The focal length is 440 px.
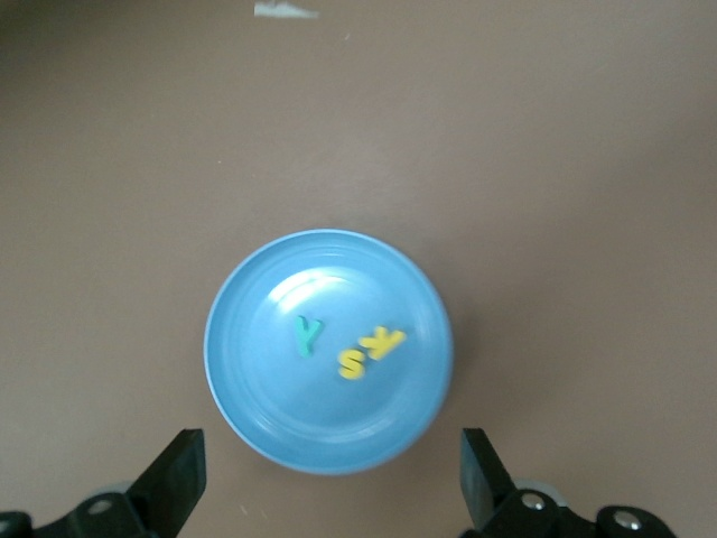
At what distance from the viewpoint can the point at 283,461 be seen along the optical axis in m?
0.35

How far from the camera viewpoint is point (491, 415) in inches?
14.57

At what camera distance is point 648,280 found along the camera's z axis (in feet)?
1.20

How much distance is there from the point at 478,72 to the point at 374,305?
214mm

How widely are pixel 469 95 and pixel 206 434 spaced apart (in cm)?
36.6

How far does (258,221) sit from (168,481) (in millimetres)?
270

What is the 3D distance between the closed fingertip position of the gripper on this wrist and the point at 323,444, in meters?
0.21

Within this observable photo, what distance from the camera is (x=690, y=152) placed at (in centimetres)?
36.1

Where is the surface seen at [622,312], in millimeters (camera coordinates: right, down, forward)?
(221, 32, 366)

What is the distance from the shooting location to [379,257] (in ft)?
1.15

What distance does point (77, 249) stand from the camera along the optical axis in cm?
37.2

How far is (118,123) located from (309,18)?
18.6 centimetres

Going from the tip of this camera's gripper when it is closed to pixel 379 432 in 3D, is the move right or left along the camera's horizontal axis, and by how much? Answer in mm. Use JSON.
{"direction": "right", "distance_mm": 25}

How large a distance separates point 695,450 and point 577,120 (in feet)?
0.97

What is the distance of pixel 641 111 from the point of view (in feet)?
1.18

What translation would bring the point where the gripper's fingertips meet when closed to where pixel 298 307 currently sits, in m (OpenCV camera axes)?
(-0.043, -0.034, 0.198)

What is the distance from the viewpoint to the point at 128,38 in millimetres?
365

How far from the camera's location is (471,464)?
0.13 meters

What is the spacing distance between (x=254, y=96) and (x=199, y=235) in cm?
12.7

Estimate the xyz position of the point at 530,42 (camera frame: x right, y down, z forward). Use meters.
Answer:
(0.141, -0.194, 0.360)

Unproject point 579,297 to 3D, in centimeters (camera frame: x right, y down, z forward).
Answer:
(18.4, 2.0, 36.6)

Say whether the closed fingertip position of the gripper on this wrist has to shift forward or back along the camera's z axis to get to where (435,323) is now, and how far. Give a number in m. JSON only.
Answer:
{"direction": "forward", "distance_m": 0.187}
